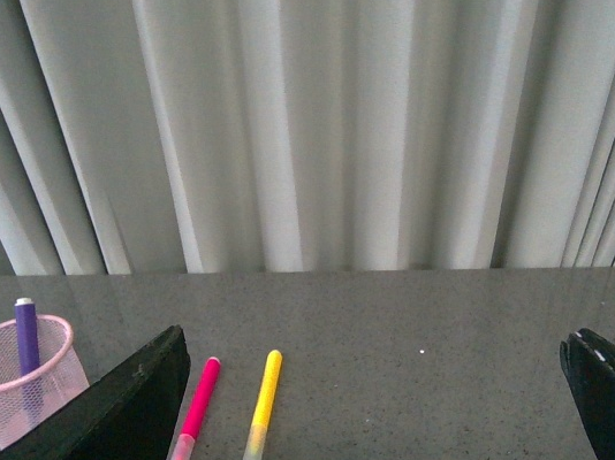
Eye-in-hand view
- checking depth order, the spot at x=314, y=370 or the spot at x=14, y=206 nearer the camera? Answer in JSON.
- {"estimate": "spot at x=314, y=370"}
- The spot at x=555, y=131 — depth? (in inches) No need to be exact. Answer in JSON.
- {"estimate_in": 21}
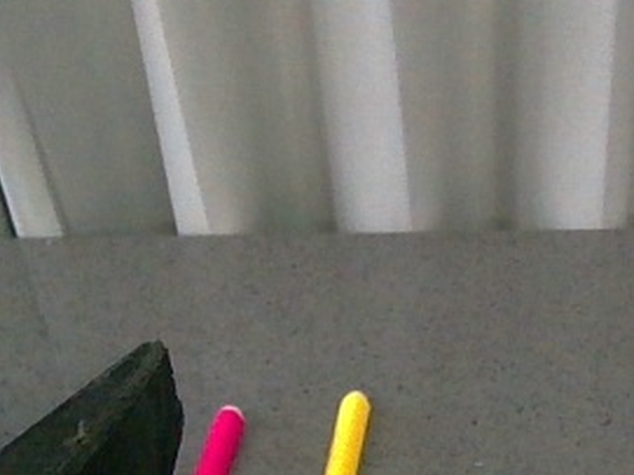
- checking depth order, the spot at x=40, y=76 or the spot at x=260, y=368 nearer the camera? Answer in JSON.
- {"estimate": "spot at x=260, y=368"}
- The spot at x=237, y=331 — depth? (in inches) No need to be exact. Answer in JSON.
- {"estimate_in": 23}
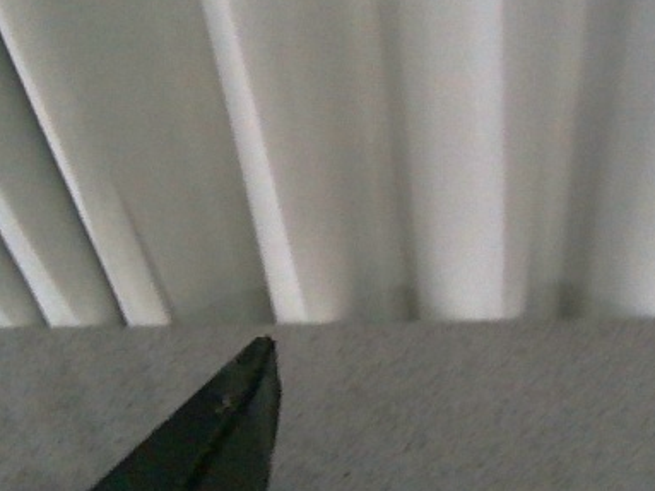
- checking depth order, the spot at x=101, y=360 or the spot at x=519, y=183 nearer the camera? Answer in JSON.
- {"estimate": "spot at x=519, y=183"}
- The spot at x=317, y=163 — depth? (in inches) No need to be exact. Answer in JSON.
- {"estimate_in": 18}
